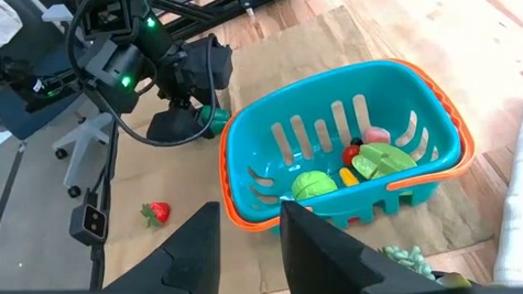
[INFO] the basket at (285, 138) horizontal side vs hand: Right
[INFO] the red strawberry at (155, 209) left-right relation to gripper: Left
[INFO] the red strawberry at (155, 209) forward distance from tips along the gripper's axis: 350 mm
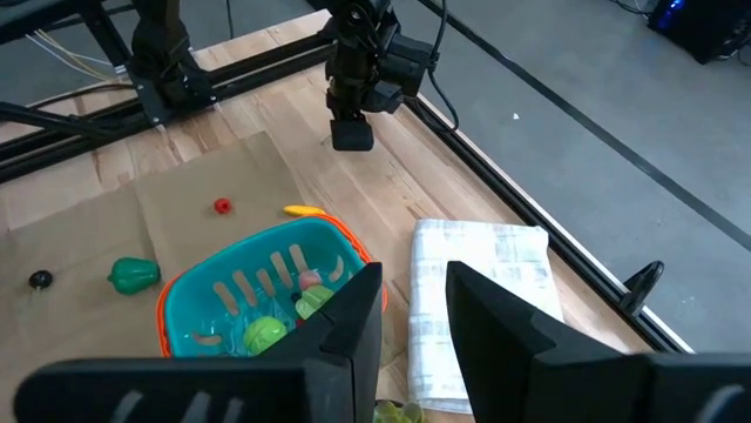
[INFO] the teal tupperware basket at (238, 287) horizontal side vs hand: Left
[INFO] the teal tupperware basket at (238, 287) forward distance from tips along the gripper's axis: 340 mm
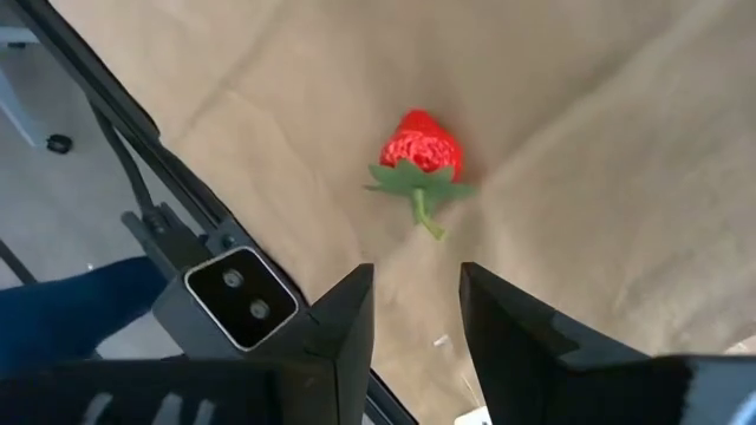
[INFO] the red toy strawberry at (418, 171) forward distance from tips along the gripper's axis: 47 mm
